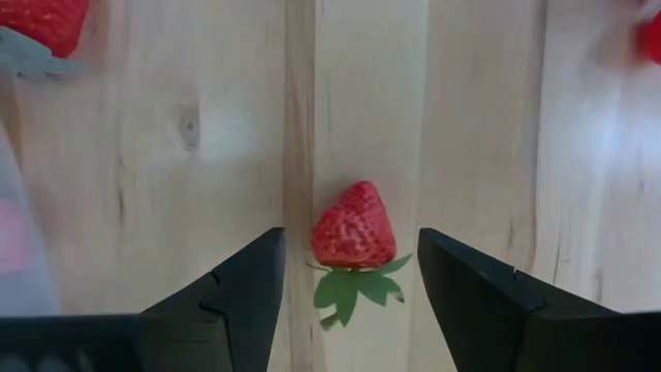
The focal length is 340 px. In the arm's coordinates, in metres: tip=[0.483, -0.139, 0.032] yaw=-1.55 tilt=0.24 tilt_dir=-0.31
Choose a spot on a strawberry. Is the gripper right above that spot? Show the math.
Strawberry: pixel (354, 227)
Where the gripper would land: (357, 233)
Gap right in the picture ~ -0.001 m
Gap up in the picture ~ 0.002 m
Picture right, in the arm's axes = (cos(yaw), sin(yaw)) = (cos(-1.55), sin(-1.55)) = (0.021, -1.000)
Picture up, in the arm's axes = (-sin(yaw), cos(yaw)) = (1.000, 0.021)
Move = gap right * picture right + gap up * picture up = -0.001 * (0.021, -1.000) + 0.002 * (1.000, 0.021) = (0.002, 0.001) m
New position = tip + move = (0.483, -0.139) + (0.002, 0.001) = (0.485, -0.138) m
Distance to move = sqrt(0.002**2 + 0.001**2) = 0.002 m
Lined up (within 0.02 m)? 0.002 < 0.02, so yes
